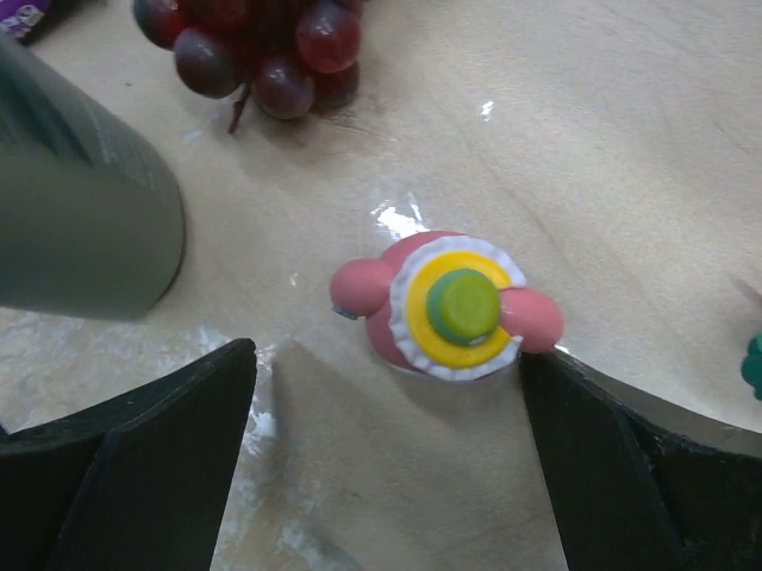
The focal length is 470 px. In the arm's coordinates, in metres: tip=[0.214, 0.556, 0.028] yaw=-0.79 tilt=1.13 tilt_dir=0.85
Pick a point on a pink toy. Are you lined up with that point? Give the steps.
Pink toy: at (445, 302)
Going straight down, the gripper lands at: (386, 349)
Offset right in the picture ≈ 0.021 m
Offset up in the picture ≈ 0.003 m
Picture right, in the arm's axes = (cos(yaw), sin(yaw)) = (cos(-0.79), sin(-0.79)) = (0.704, -0.710)
Picture up, in the arm's axes = (-sin(yaw), cos(yaw)) = (0.710, 0.704)
Move = offset right · picture right + offset up · picture up = 0.021 · (0.704, -0.710) + 0.003 · (0.710, 0.704) = (0.017, -0.013) m
New position = tip + move = (0.214, 0.556) + (0.017, -0.013) = (0.231, 0.543) m
Distance to move = √(0.017² + (-0.013)²) = 0.021 m
Lined up (within 0.02 m)? 0.021 ≥ 0.02, so no
